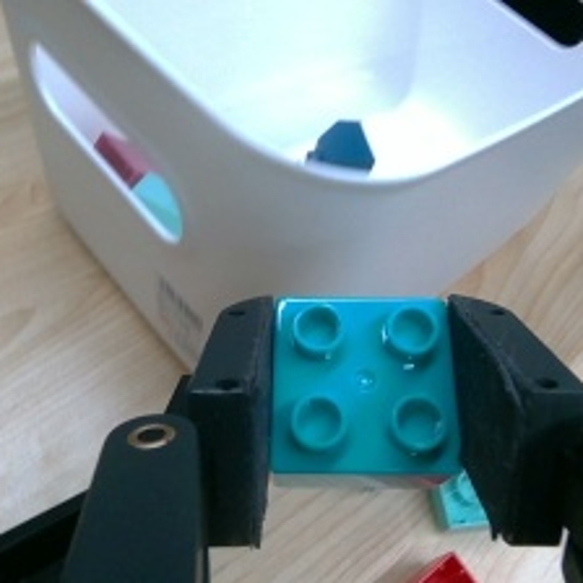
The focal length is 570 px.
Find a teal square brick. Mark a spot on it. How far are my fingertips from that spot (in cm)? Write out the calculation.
Where the fingertips would meet: at (353, 350), depth ≈ 11.4 cm
Teal square brick: at (363, 428), depth ≈ 9.6 cm
Forward = object depth − fingertip depth = 9.6 − 11.4 = -1.8 cm
Right of the fingertips ≈ 0.0 cm
Down from the fingertips ≈ 1.2 cm
Straight-line distance = √(forward² + right² + down²) = √((-1.8)² + 0.0² + 1.2²) = 2.2 cm
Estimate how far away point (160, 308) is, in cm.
21.8
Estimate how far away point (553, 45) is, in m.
0.30
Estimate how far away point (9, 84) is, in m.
0.32
